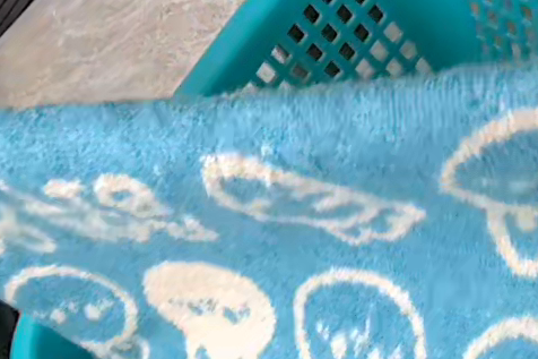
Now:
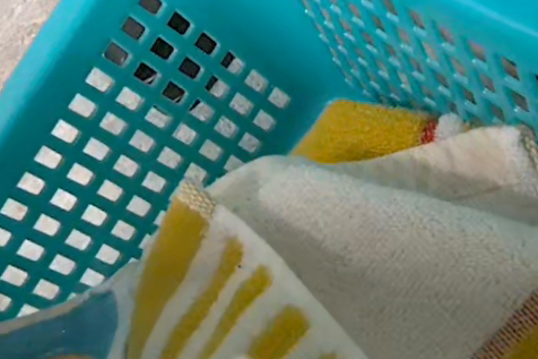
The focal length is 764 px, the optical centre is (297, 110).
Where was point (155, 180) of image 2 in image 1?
hidden
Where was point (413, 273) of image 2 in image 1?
out of view
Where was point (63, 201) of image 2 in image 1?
hidden
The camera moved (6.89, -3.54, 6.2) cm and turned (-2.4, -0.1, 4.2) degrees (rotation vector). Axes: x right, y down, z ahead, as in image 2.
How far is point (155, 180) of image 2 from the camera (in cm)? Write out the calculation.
In image 1: hidden, so can't triangulate
Depth ≈ 30.3 cm
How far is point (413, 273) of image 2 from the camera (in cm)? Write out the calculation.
In image 1: out of view, so can't triangulate
Depth ≈ 19.9 cm
